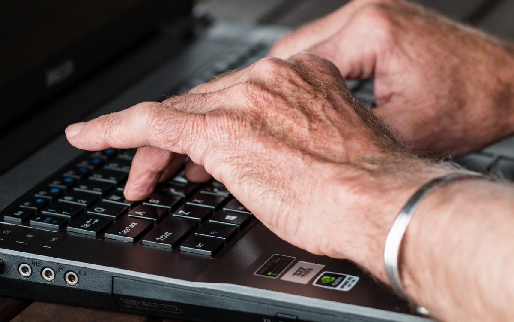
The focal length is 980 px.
> The metal bracelet located at (x=404, y=222) and the black keyboard key located at (x=169, y=232): distance?
A) 0.221 m
B) 0.135 m
B) 0.135 m
> The point at (x=500, y=223) and the point at (x=322, y=172): distance?
A) 0.359 m
B) 0.195 m
C) 0.106 m
C) 0.106 m
> The point at (x=268, y=266) and the point at (x=434, y=48): distance?
A) 0.238 m
B) 0.166 m
A) 0.238 m
